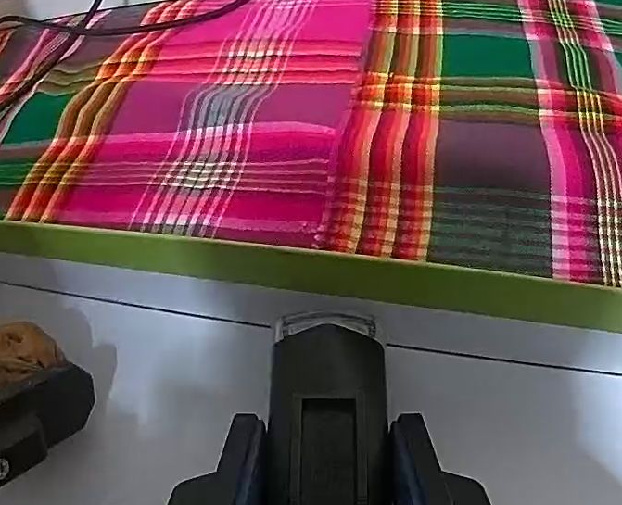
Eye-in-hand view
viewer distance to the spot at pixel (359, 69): 21.9 centimetres
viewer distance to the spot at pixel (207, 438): 13.4 centimetres
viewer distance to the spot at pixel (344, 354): 11.9 centimetres
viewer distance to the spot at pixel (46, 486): 13.2 centimetres
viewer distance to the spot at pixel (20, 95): 26.1 centimetres
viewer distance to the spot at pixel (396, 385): 13.4 centimetres
